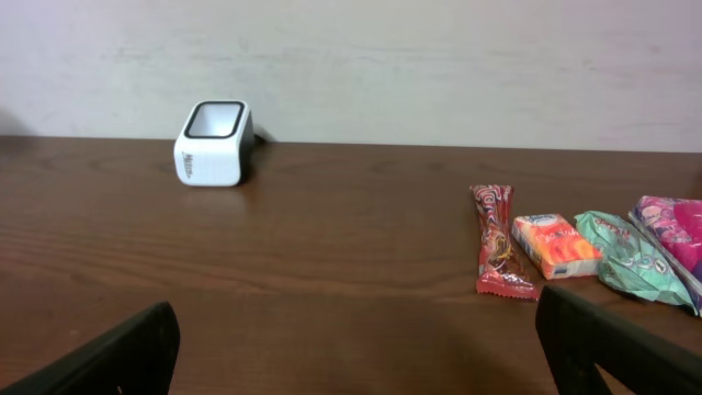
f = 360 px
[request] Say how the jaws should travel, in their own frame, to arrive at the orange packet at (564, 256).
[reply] right 20.0 cm, down 11.6 cm, forward 20.6 cm
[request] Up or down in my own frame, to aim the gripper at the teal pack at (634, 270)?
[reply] down
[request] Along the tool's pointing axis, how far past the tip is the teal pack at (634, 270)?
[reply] around 17.8 cm
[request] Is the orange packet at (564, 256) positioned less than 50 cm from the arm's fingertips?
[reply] yes
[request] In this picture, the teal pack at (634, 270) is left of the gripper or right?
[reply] right
